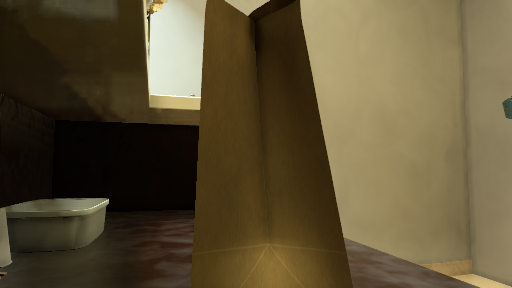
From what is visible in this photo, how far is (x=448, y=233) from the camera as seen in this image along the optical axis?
291.5 cm

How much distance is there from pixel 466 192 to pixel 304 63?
3343mm

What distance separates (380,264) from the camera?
0.442m

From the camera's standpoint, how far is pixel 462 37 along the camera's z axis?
310.4cm

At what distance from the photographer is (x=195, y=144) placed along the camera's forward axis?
3.402 feet

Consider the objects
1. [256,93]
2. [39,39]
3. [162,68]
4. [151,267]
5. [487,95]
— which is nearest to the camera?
[256,93]

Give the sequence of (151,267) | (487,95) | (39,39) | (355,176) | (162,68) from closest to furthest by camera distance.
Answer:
(39,39)
(151,267)
(162,68)
(355,176)
(487,95)

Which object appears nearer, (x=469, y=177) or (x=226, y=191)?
(x=226, y=191)

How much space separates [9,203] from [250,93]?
0.613 metres

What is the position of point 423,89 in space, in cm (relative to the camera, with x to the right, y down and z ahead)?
(147.0, -47.8, 294.0)

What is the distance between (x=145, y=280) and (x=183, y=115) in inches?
20.59

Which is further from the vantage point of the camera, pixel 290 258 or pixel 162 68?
pixel 162 68

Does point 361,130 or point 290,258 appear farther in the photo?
point 361,130

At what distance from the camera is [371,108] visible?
2.769 meters

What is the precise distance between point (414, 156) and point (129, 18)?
296.6 centimetres

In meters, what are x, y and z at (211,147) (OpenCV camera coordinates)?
(-0.034, 0.003, 0.253)

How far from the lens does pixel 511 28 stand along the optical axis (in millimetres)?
2677

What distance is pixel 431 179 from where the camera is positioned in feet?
9.514

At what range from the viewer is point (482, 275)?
9.394 feet

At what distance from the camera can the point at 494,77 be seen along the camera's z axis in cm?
280.2

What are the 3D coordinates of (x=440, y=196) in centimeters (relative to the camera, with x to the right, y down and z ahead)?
(160.6, 45.7, 291.6)

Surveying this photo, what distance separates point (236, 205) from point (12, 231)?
0.418 metres

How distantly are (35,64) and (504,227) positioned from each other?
130.15 inches
